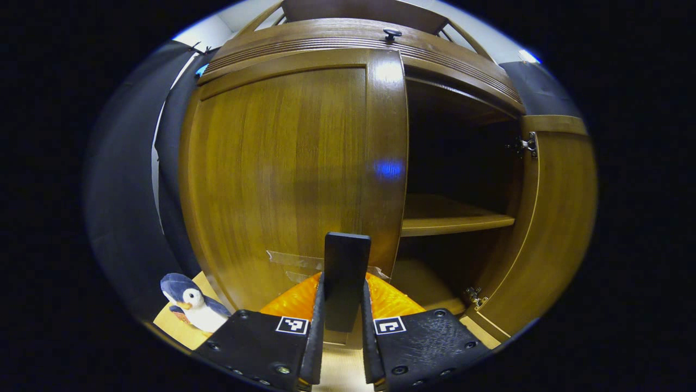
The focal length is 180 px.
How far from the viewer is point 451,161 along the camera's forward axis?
422 mm

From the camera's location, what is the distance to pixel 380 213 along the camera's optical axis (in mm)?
150

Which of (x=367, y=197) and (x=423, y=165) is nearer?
(x=367, y=197)

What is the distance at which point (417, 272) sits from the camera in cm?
47.7

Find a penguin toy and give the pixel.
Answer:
(191, 302)

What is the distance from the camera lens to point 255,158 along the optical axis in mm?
157

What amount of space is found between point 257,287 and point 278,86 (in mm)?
289

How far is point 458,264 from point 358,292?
1.352 ft

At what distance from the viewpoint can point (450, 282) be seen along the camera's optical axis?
1.269 ft

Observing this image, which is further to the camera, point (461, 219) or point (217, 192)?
point (461, 219)

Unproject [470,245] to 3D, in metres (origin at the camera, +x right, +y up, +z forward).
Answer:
(0.306, -0.132, 0.337)

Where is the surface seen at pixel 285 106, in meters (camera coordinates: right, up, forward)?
(-0.059, 0.101, 0.141)

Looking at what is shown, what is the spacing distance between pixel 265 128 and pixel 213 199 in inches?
4.76

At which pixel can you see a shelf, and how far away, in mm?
(457, 222), 210 mm

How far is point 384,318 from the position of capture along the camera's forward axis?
0.07 metres

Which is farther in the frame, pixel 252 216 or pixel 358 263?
pixel 252 216

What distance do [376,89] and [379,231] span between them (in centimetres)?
14.5

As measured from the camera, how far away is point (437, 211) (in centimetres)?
27.4

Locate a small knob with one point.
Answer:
(391, 32)

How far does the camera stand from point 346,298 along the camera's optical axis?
0.12 m
